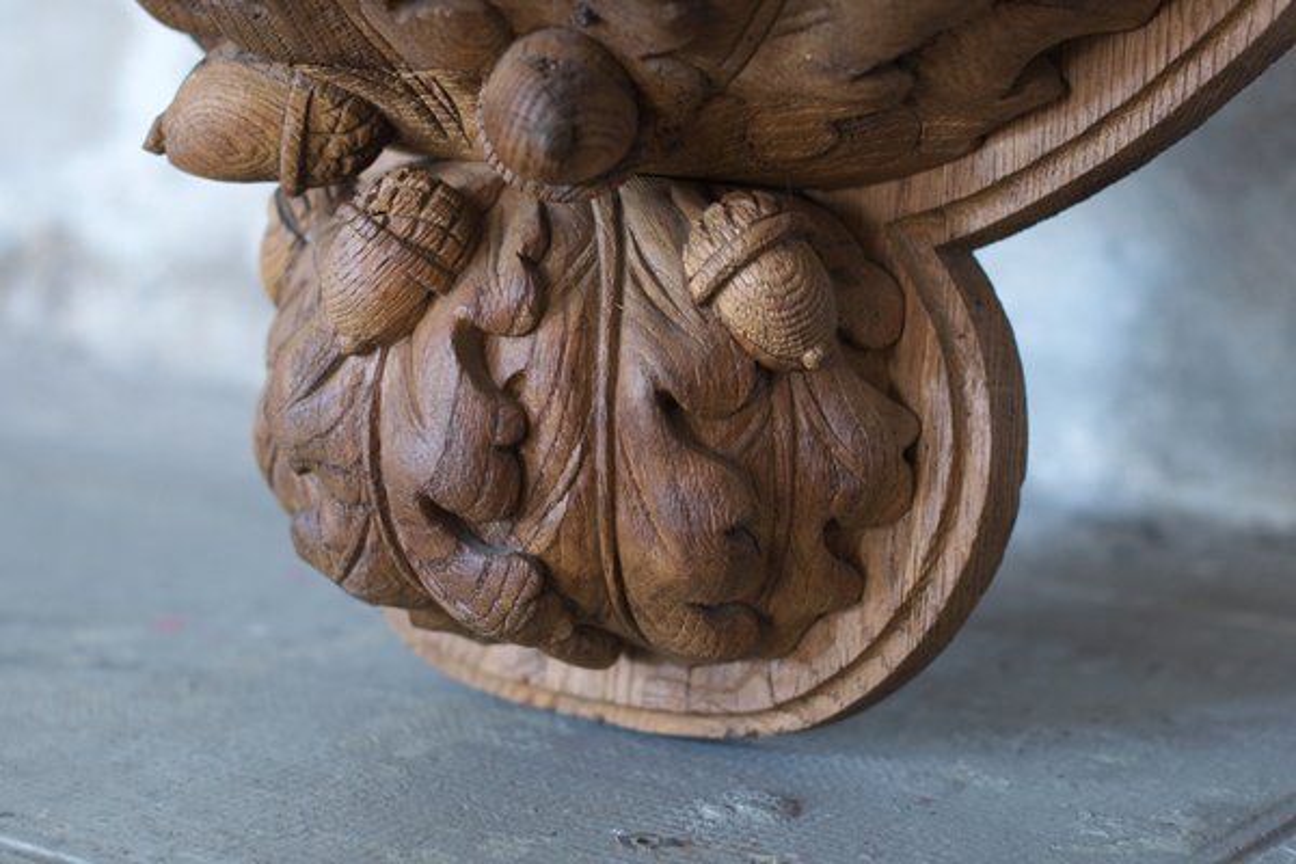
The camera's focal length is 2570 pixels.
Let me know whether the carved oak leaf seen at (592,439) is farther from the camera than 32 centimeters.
Yes
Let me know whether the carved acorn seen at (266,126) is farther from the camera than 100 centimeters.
No
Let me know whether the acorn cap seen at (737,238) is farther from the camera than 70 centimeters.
No
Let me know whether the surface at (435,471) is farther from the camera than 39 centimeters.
Yes
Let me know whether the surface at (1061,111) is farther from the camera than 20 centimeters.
Yes
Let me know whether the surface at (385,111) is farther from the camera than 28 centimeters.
Yes
